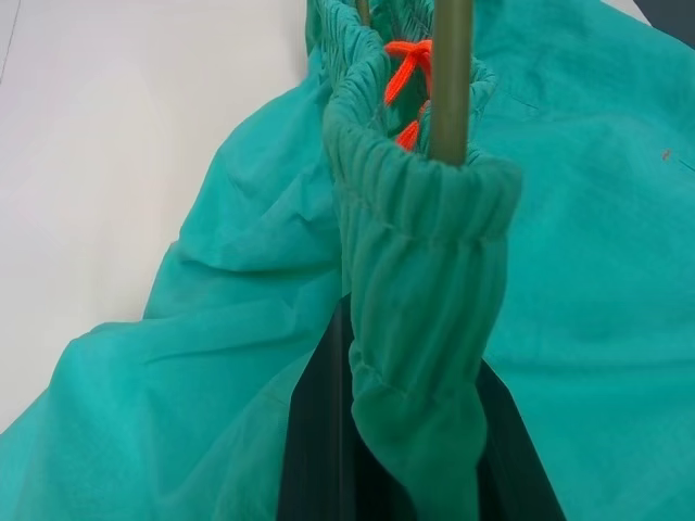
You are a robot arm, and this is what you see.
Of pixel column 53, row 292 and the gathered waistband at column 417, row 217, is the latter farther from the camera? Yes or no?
No.
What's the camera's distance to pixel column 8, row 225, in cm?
22.9 centimetres.
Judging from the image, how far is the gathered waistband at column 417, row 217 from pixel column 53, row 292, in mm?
216 millimetres.
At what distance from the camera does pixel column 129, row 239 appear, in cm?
20.8 centimetres.
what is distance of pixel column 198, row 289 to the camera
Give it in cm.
15.2 centimetres.
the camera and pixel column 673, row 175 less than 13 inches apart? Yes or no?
Yes.
